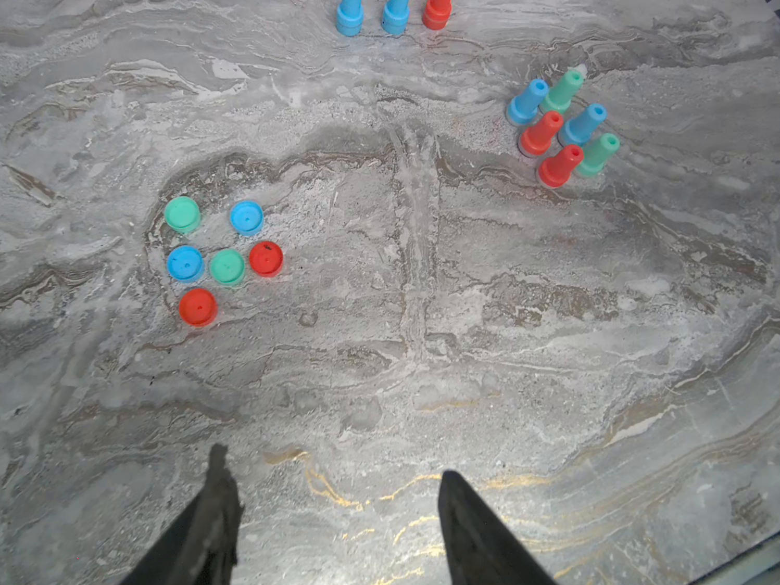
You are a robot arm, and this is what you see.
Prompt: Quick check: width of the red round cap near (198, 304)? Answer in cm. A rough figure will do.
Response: 3cm

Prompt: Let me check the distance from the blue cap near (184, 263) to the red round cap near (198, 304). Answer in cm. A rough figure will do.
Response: 3cm

